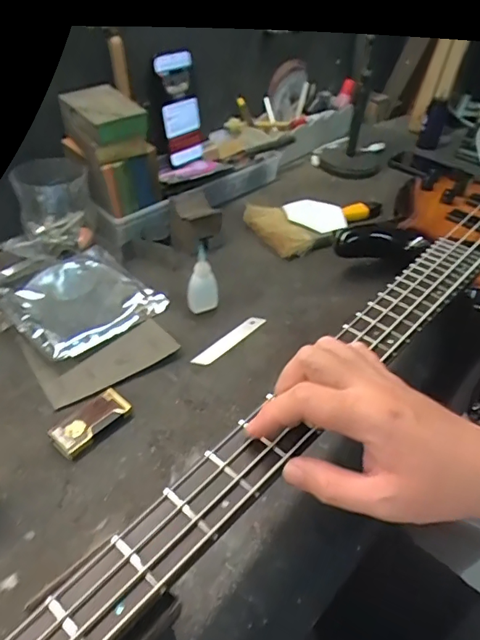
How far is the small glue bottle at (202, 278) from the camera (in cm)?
55.8
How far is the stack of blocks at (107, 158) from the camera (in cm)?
64.4
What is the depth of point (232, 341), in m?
0.543
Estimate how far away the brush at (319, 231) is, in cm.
73.2
